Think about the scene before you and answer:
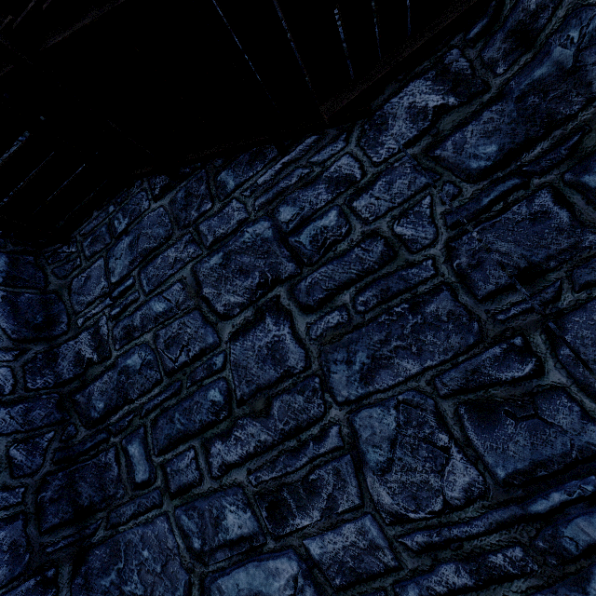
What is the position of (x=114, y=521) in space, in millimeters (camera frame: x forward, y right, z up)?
(3070, -1895, -2308)

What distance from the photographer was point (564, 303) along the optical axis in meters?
2.00

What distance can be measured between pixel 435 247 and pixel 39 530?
4.54 metres

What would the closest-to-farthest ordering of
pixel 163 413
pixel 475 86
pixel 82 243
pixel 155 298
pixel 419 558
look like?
pixel 419 558, pixel 475 86, pixel 163 413, pixel 155 298, pixel 82 243

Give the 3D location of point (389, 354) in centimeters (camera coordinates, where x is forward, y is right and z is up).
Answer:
(236, 73, -45)

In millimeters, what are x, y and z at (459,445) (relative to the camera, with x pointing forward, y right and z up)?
(2064, 1119, -1023)

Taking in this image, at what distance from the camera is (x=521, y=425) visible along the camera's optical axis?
77.1 inches

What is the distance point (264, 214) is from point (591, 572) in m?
3.46

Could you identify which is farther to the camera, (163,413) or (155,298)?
(155,298)

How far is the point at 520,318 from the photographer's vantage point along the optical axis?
2.07 m

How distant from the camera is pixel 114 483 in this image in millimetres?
3168

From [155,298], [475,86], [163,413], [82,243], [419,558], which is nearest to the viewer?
[419,558]

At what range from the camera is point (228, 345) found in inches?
116

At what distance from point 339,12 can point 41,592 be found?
5.46 meters

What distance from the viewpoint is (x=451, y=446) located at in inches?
82.0

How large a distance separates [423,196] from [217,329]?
2272 millimetres

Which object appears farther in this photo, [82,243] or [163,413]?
[82,243]

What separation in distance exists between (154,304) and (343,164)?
2.57 meters

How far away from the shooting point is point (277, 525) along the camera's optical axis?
2.43 meters

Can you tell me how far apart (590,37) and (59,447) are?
19.3 ft

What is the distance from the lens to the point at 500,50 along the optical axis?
2.42 meters

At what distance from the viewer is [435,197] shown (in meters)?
2.46
